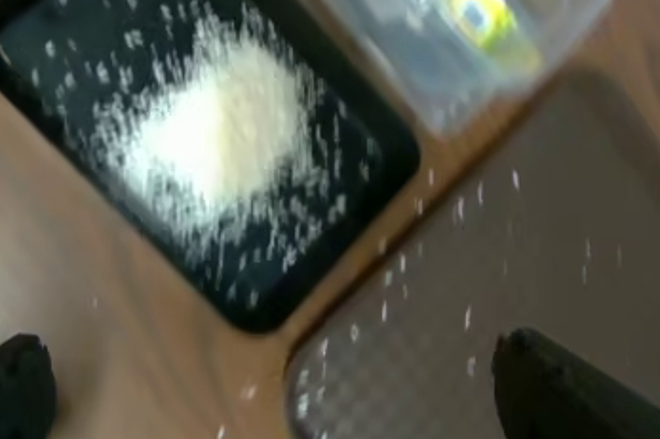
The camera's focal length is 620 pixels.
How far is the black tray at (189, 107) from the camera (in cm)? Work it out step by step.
True span ≈ 19.6 cm
Edges: (103, 192), (297, 2)
Apparent span = √((297 - 103)² + (192 - 2)²) = 272 px
Distance = focal length · true span / apparent span = 620 · 19.6 / 272 = 44.7 cm
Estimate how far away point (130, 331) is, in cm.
40.2
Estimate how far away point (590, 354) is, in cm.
51.0
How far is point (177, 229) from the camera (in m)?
0.41
